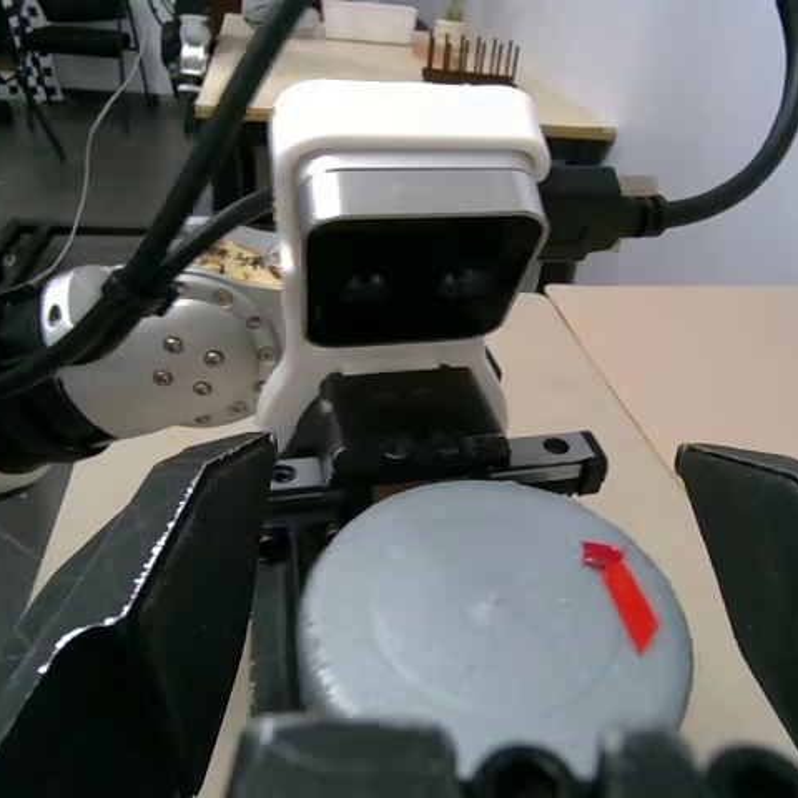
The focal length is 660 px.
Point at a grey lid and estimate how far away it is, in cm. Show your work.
Location: (456, 610)
Edge pixels: (300, 629), (685, 629)
Size in the image = 685 - 300 = 385 px
Actual size: about 5.0 cm
Depth = focal length * actual size / size in the image = 660 * 5.0 / 385 = 8.6 cm
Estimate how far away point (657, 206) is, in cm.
13.5
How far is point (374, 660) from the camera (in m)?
0.080
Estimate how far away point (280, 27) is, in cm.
11.6
